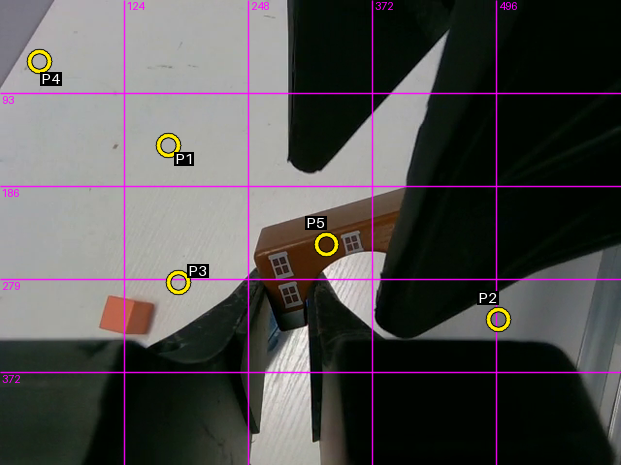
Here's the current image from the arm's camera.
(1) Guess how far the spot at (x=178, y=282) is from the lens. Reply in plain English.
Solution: The camera is separated from the spot at (x=178, y=282) by 14.4 in.
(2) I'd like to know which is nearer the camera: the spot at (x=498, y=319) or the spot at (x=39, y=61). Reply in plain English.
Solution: Of the spot at (x=498, y=319) and the spot at (x=39, y=61), the camera is closer to the spot at (x=498, y=319).
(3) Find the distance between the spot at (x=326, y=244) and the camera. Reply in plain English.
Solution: The distance between the camera and the spot at (x=326, y=244) comes out to 4.7 in.
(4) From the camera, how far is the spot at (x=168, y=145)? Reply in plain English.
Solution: The estimated depth of the spot at (x=168, y=145) from the camera is 16.3 in.
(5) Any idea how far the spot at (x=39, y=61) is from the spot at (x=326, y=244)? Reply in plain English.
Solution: A string stretched from the spot at (x=39, y=61) to the spot at (x=326, y=244) would measure 22.2 in.
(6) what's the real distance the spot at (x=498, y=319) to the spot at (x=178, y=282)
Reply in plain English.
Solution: The distance separating the spot at (x=498, y=319) and the spot at (x=178, y=282) is roughly 11.1 in.
